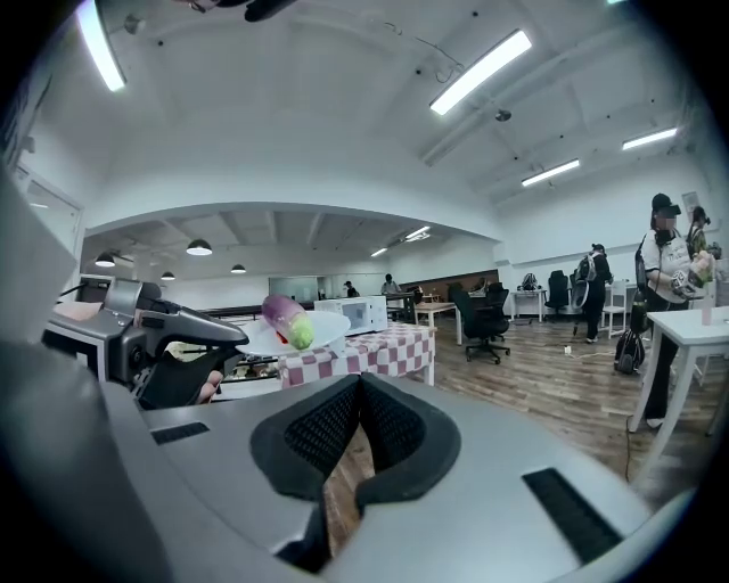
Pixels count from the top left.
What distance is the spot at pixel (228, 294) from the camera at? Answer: About 5.46 m
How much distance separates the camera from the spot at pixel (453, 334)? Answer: About 3.38 m
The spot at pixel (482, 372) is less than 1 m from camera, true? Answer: No
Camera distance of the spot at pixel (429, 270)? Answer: About 5.92 m
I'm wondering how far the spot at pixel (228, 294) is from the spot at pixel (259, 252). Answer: About 1.98 m
